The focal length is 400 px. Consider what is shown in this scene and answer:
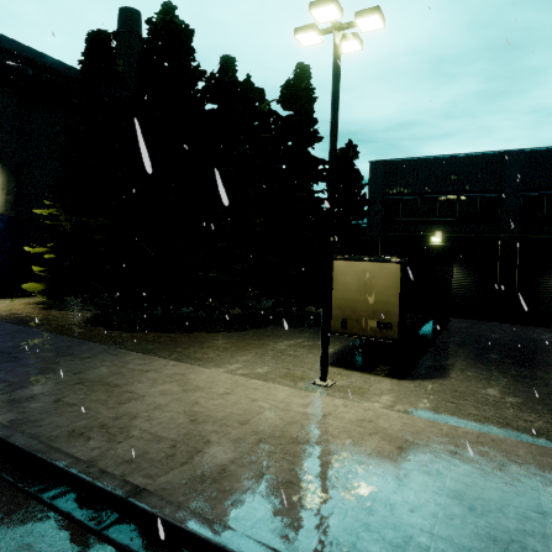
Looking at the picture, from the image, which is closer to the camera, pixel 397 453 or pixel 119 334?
pixel 397 453

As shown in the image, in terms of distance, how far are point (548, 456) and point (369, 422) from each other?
314cm

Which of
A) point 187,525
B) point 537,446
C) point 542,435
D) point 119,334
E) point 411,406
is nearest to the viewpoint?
point 187,525

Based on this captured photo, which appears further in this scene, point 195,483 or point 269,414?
point 269,414

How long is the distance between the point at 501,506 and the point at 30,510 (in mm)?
6588

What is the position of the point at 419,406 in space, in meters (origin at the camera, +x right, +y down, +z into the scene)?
(3.49, 3.16, 9.81)

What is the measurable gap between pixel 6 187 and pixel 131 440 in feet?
78.4

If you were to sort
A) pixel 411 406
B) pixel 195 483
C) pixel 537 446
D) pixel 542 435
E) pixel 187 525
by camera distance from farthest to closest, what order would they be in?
pixel 411 406 > pixel 542 435 > pixel 537 446 > pixel 195 483 > pixel 187 525

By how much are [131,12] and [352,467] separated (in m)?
47.3

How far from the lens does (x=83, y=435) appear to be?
7.33 m

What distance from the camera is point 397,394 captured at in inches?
418

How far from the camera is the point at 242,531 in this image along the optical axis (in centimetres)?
505

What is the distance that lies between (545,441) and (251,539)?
667 centimetres

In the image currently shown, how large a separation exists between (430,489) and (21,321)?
18.3 meters

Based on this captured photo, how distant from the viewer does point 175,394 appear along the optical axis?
9.50 metres

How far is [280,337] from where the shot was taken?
55.5 ft

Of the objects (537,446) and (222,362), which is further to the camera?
(222,362)

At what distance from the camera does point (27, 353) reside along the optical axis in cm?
1239

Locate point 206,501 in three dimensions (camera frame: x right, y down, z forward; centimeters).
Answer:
(-94, 308, 559)

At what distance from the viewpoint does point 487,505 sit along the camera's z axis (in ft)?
18.9

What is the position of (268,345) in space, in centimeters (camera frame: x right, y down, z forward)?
(-28, 265, 1550)

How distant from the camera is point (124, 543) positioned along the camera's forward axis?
5.04 m

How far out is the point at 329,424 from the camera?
822 centimetres
